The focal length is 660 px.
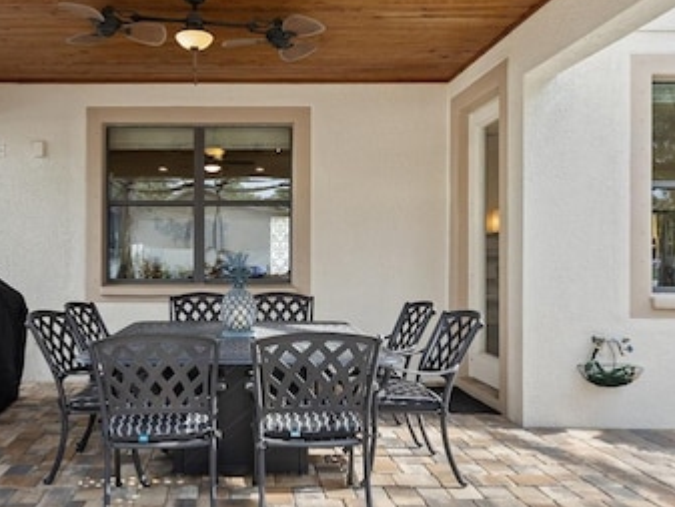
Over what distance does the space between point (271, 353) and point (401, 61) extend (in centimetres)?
371

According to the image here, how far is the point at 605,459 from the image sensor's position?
4.30 meters

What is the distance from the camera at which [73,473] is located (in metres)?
3.51

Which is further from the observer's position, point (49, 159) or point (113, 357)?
point (49, 159)

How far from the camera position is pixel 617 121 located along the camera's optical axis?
17.0ft

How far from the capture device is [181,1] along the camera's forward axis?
4168mm

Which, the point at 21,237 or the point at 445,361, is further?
the point at 21,237

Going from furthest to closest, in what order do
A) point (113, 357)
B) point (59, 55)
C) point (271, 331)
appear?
point (59, 55), point (271, 331), point (113, 357)

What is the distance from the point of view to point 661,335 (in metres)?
5.17

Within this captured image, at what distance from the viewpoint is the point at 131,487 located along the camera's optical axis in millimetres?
3345

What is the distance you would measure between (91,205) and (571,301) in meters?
4.15

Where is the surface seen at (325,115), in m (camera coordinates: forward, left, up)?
(6.34, 0.14, 1.30)

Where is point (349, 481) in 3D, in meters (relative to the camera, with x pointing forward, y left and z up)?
(3.53, -0.05, -1.21)

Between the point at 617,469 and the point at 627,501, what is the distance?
570mm

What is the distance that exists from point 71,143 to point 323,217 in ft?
8.14

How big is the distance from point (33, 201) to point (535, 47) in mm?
4421

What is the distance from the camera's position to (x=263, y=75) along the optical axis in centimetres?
599

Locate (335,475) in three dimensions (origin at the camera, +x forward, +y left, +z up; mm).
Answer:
(3676, 24, -1233)

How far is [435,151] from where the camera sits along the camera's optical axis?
21.3ft

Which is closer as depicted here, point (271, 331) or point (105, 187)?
point (271, 331)

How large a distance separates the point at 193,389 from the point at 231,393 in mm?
714

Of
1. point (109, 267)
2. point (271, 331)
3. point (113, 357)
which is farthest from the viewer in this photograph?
point (109, 267)

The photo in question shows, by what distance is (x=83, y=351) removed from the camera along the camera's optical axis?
3.73 meters
